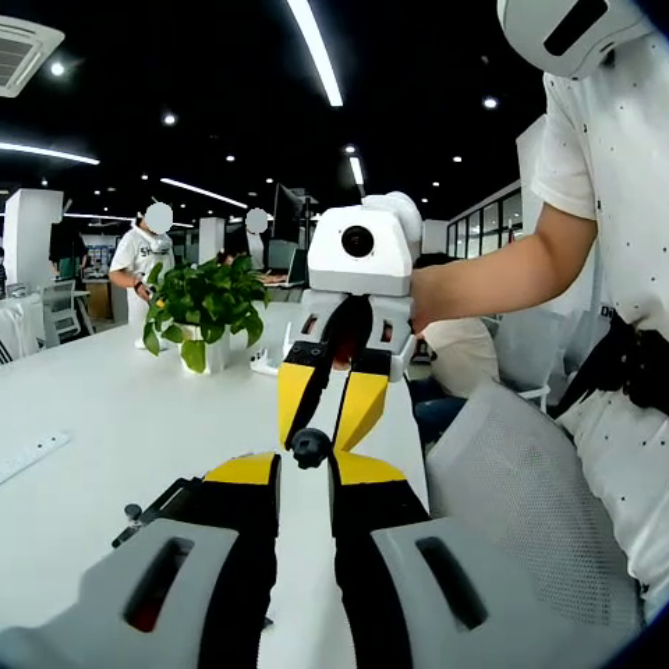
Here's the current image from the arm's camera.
### How much is the width of the dark rubber stopper seen at [311, 446]?
1.7 centimeters

